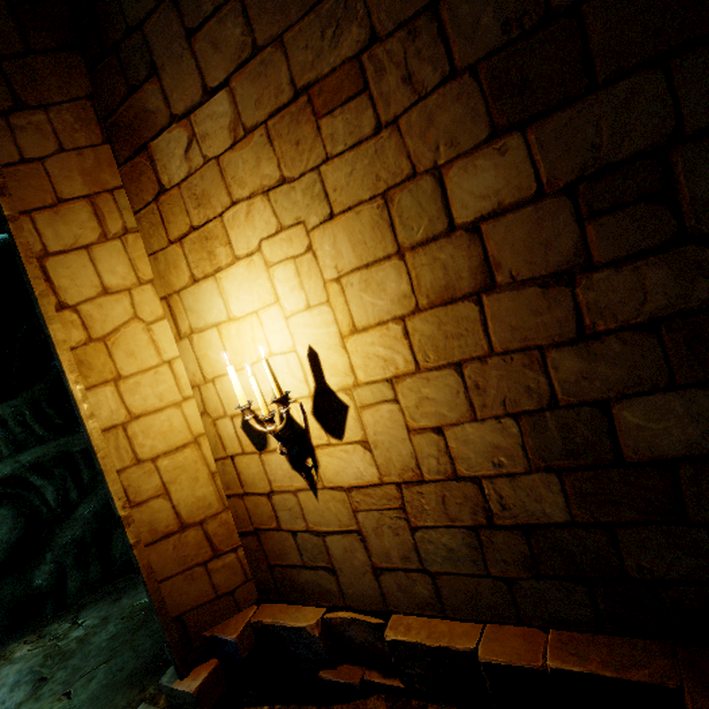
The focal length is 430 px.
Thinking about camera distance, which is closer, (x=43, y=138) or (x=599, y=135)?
(x=599, y=135)

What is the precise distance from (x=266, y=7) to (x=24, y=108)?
1964 mm

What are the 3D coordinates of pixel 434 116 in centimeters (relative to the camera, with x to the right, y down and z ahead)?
(39, -116, 213)

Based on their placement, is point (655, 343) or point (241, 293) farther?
point (241, 293)

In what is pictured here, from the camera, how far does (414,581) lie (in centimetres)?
288

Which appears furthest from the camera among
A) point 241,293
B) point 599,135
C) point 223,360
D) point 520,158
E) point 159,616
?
point 159,616

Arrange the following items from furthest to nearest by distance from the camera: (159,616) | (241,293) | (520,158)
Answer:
(159,616)
(241,293)
(520,158)

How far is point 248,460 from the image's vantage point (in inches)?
132

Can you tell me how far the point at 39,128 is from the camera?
3089mm

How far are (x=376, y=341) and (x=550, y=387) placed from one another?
0.97m

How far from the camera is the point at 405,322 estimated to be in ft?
8.06

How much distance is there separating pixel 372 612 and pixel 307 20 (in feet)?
12.3

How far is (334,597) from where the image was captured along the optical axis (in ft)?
10.7

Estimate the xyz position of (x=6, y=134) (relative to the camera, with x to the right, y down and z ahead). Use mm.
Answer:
(-2455, -1549, 3043)

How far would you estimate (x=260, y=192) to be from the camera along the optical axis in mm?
2701

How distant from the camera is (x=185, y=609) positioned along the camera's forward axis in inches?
139

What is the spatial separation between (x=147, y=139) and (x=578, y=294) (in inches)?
116

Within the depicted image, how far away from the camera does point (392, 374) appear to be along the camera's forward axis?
2.57 m

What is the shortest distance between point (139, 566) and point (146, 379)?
4.83ft

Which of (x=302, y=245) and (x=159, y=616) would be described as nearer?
(x=302, y=245)

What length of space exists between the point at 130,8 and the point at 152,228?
4.52ft

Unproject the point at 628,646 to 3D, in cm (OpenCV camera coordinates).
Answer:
(144, 153, 225)

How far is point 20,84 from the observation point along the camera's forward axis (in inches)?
120
